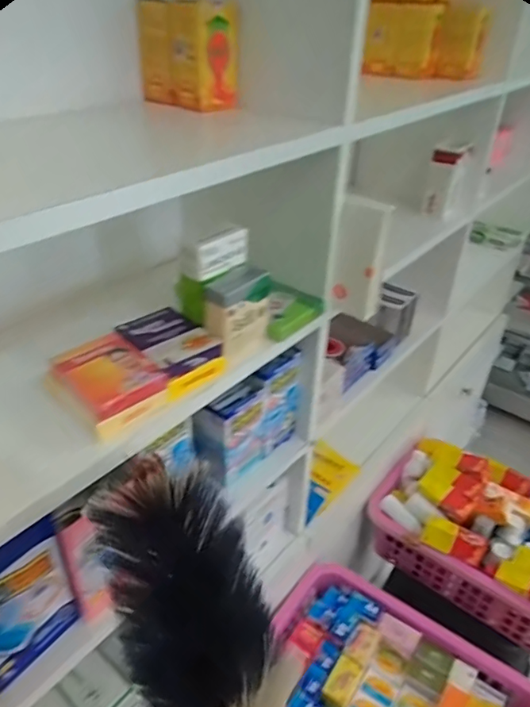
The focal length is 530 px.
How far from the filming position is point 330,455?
1.045 m

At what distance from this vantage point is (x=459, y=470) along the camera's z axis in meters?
1.089

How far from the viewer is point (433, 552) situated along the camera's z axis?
98.8 cm

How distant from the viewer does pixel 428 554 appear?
3.267 feet

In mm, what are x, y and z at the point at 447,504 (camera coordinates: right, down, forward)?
(351, 291, 1040)

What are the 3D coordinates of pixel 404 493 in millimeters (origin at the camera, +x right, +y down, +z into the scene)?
(290, 292, 1123)

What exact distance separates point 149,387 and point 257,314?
157 mm

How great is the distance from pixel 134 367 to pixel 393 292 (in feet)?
2.007

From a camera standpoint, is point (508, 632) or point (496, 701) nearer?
point (496, 701)

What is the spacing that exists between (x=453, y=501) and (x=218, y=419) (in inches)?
24.28

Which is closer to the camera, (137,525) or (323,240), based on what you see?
(137,525)

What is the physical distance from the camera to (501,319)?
1.564 meters

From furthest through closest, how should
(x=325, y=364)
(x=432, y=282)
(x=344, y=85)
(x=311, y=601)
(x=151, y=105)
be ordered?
(x=432, y=282)
(x=311, y=601)
(x=325, y=364)
(x=151, y=105)
(x=344, y=85)

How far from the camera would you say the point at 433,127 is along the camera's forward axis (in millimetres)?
853

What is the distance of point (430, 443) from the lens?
1.185 meters

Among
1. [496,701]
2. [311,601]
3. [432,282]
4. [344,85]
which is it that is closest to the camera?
[344,85]

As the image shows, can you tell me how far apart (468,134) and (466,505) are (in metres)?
0.671

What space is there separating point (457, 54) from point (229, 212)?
1.562 ft

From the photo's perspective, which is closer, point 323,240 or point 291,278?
point 323,240

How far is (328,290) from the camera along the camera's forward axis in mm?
660

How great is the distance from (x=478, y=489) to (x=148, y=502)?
2.786 feet

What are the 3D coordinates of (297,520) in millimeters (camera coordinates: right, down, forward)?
(54, 281, 901)

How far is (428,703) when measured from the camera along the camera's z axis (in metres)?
0.817
